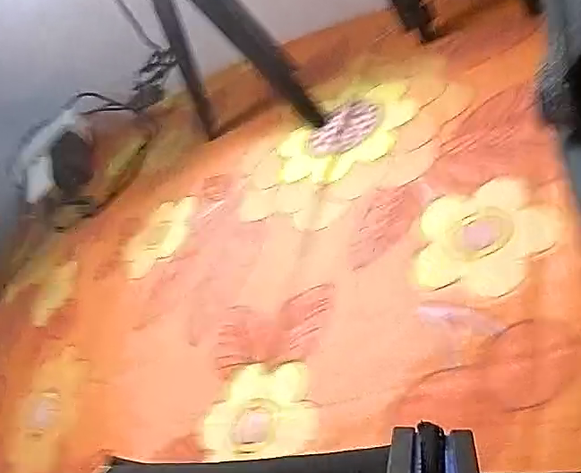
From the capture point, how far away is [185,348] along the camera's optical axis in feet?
0.996

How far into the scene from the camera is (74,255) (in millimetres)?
498

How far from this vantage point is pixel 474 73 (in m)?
0.323

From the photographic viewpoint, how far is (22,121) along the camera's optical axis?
707 mm

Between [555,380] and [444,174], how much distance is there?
0.133m

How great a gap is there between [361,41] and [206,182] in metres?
0.171

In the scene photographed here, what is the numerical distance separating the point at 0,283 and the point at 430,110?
55.8 centimetres

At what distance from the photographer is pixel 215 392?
267mm

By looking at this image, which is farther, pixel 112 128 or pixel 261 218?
pixel 112 128

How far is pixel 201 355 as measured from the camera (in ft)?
0.956

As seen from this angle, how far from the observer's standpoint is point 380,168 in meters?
0.309

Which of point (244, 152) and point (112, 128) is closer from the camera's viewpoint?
point (244, 152)

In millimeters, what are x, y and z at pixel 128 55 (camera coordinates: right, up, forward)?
(-188, 201, 579)

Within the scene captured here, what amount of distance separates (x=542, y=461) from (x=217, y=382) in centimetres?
16.6

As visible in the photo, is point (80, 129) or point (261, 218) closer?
point (261, 218)

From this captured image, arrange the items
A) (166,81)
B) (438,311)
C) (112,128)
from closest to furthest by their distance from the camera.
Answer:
(438,311) → (166,81) → (112,128)

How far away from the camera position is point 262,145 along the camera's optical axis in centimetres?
40.7

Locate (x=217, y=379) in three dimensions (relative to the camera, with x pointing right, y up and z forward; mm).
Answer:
(-39, -70, 272)

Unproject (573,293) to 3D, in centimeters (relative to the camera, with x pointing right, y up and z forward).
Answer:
(10.7, -2.0, 19.0)

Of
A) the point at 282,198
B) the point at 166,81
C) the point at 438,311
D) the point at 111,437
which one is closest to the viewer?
the point at 438,311

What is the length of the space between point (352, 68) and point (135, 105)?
0.288 m

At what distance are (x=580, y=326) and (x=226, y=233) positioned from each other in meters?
0.231

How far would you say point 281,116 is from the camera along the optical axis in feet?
1.384
